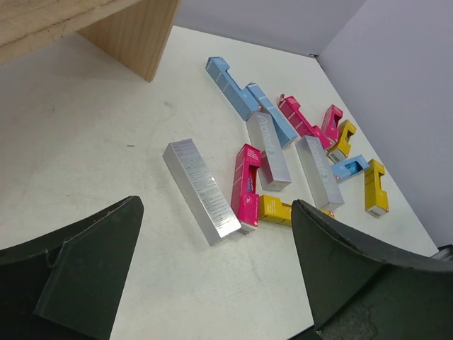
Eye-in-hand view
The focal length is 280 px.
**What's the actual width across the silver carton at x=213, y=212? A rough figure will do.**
6 centimetres

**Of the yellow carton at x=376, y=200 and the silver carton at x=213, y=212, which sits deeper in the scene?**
the yellow carton

